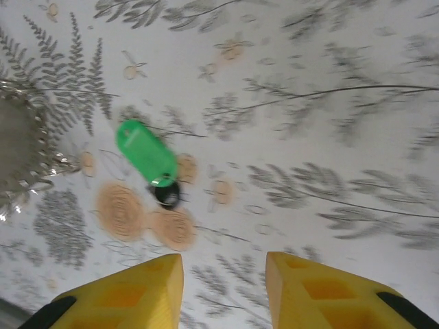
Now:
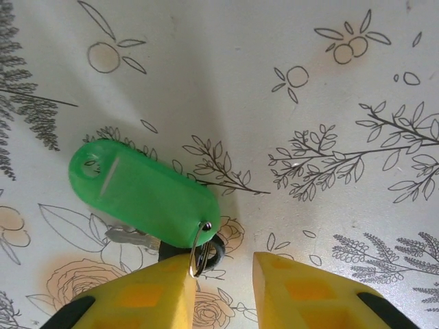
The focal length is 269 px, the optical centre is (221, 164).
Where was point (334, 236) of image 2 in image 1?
[249, 167]
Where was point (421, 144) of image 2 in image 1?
[287, 98]
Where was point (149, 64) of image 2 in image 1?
[147, 73]
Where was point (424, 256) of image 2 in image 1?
[315, 183]
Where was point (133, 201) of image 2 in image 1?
[138, 142]
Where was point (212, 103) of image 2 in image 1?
[174, 88]
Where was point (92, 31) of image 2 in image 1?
[127, 62]
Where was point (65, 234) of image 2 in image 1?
[110, 168]
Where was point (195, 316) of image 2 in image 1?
[174, 233]
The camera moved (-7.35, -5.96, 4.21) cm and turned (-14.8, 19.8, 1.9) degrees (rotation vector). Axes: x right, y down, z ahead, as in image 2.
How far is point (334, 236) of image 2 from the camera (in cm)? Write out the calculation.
Same point in image 1: (249, 167)
Lens distortion: small
With the camera's turn undone = (249, 167) rotated by (14.8, -19.8, -1.9) degrees = (152, 95)
Disparity in x = 152 - 334 = -182 px
Pixels from centre = 152 - 221 = -69 px
Depth = (focal length * move right - pixels from centre * move ahead) / disparity = (269 * (-7.35) - (-69) * 4.21) / (-182) = (-1977.15 - (-290.49)) / (-182) = -1686.66 / (-182) = 9.3 cm
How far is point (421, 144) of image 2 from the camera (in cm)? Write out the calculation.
Same point in image 1: (287, 98)
Lens distortion: small
With the camera's turn undone = (287, 98) rotated by (14.8, -19.8, -1.9) degrees = (190, 19)
Disparity in x = 190 - 421 = -231 px
Pixels from centre = 190 - 221 = -31 px
Depth = (focal length * move right - pixels from centre * move ahead) / disparity = (269 * (-7.35) - (-31) * 4.21) / (-231) = (-1977.15 - (-130.51)) / (-231) = -1846.64 / (-231) = 8.0 cm
